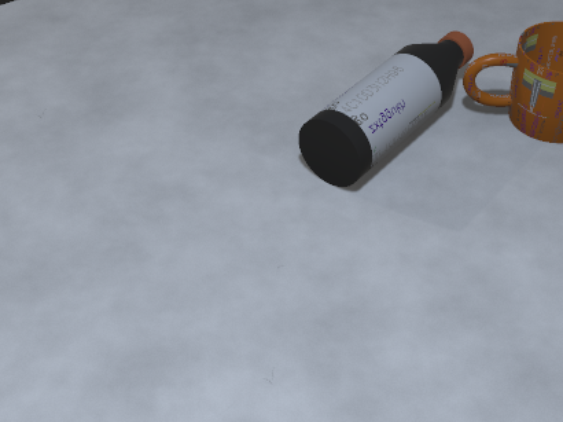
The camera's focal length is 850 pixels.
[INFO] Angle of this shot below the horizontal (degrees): 43
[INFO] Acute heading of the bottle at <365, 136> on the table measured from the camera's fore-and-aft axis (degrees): 40
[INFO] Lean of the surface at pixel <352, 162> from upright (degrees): 1
